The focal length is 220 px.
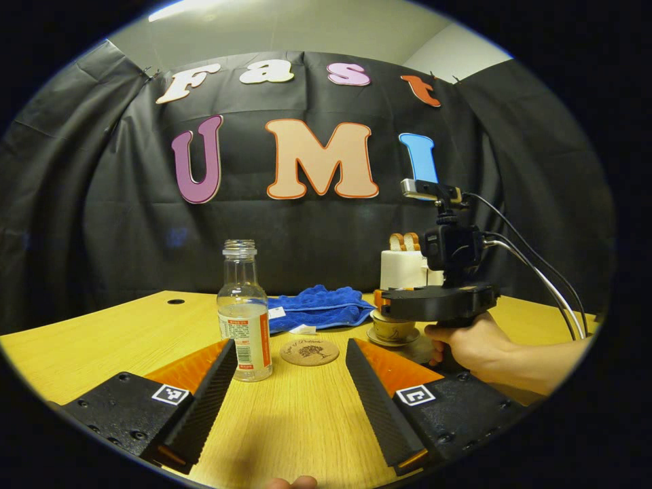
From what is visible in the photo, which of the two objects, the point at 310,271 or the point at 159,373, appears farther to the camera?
the point at 310,271

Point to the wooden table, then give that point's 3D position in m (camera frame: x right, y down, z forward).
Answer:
[130,339], at (-0.348, 0.203, 0.238)

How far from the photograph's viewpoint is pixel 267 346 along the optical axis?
218 mm

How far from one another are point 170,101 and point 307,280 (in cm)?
98.3

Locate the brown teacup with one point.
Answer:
[393, 329]

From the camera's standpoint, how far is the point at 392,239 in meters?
0.59

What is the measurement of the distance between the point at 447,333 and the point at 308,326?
0.26 meters

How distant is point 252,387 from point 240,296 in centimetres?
13.9

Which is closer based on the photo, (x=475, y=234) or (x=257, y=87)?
(x=475, y=234)

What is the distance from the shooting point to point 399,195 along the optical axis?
681mm

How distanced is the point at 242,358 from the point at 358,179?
614 mm

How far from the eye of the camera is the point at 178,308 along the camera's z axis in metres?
0.47

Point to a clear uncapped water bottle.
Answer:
(244, 312)

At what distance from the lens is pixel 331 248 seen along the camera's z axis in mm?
657

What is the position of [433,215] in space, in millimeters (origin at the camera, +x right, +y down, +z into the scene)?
(387, -116, 702)

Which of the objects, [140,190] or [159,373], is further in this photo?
[140,190]

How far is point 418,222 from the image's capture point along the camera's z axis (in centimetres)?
69.9

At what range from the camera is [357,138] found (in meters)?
0.64

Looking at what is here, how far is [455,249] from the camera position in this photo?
8.34 inches

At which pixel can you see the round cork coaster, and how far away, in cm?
(309, 352), 30.3 cm

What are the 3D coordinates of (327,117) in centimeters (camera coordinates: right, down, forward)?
(2.2, -48.8, 62.0)
